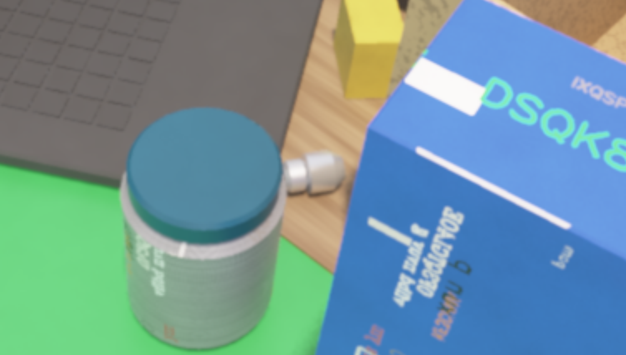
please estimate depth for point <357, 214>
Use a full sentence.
From the look of it, point <357, 214> is 24.6 centimetres from the camera.
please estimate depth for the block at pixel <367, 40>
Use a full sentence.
From the look of it, the block at pixel <367, 40> is 56.5 centimetres from the camera.
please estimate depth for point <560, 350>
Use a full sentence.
From the look of it, point <560, 350> is 24.0 centimetres from the camera.
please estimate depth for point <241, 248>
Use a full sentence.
From the look of it, point <241, 248> is 42.6 centimetres from the camera.
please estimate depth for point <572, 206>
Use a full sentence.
From the look of it, point <572, 206> is 21.1 centimetres from the camera.
